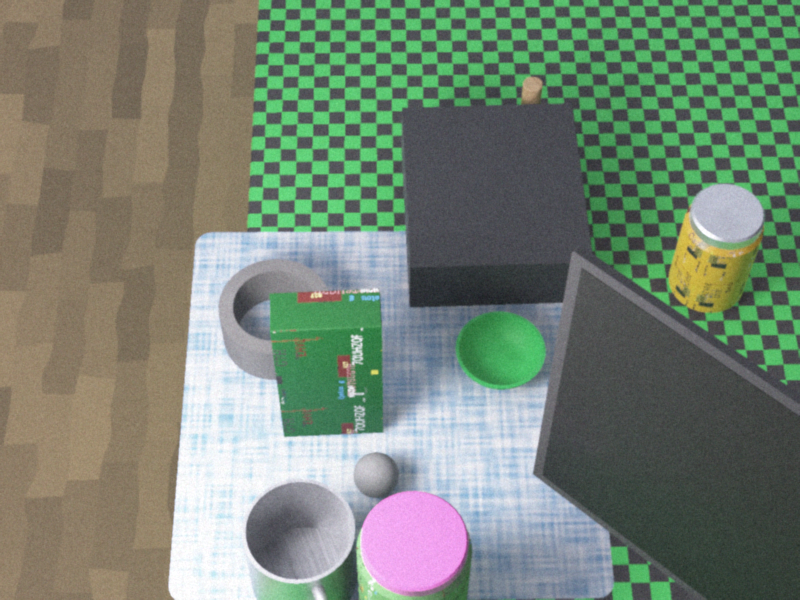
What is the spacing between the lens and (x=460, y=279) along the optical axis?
136.6 centimetres

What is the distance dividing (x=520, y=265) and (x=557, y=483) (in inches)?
9.96

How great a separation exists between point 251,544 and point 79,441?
3.288ft

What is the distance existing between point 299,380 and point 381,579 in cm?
20.6

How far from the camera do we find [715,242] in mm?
1310

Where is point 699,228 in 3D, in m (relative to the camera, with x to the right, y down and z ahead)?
(0.266, -0.064, 1.313)

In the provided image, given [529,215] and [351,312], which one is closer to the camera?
[351,312]

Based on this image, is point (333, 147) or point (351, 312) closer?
point (351, 312)

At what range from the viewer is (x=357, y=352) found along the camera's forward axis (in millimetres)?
1210

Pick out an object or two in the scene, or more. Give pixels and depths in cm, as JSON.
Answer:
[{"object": "jar", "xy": [717, 248], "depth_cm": 131.8}]

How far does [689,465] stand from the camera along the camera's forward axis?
1006 millimetres

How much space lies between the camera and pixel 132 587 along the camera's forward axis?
2.038 metres

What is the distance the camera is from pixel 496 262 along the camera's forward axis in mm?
1348

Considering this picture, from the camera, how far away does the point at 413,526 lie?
3.719ft

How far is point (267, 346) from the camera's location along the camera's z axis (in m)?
1.323

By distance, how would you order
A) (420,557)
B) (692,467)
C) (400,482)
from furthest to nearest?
(400,482), (420,557), (692,467)

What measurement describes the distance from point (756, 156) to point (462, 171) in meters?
0.321

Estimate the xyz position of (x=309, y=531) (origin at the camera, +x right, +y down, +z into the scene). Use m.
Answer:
(-0.078, 0.199, 1.273)
